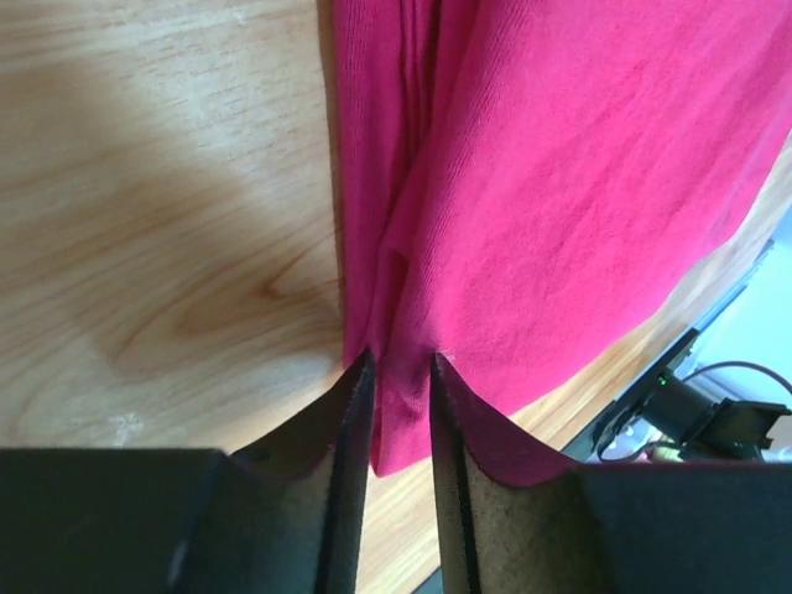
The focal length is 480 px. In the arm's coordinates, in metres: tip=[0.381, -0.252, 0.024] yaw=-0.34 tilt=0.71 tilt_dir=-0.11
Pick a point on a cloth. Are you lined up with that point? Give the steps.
Cloth: at (548, 155)
Spot straight below the gripper: (400, 366)
Error right in the picture ≈ 0.058 m
Error up in the picture ≈ 0.051 m
Picture right, in the arm's axes = (cos(yaw), sin(yaw)) = (cos(-0.34), sin(-0.34)) = (0.943, -0.333)
Picture up, in the arm's axes = (-sin(yaw), cos(yaw)) = (0.333, 0.943)
Move = error right × picture right + error up × picture up = 0.058 × (0.943, -0.333) + 0.051 × (0.333, 0.943) = (0.072, 0.029) m
Target = tip + move = (0.381, -0.252) + (0.072, 0.029) = (0.453, -0.223) m
Distance to move = √(0.072² + 0.029²) = 0.078 m
Lined up (within 0.02 m)? 0.078 ≥ 0.02, so no
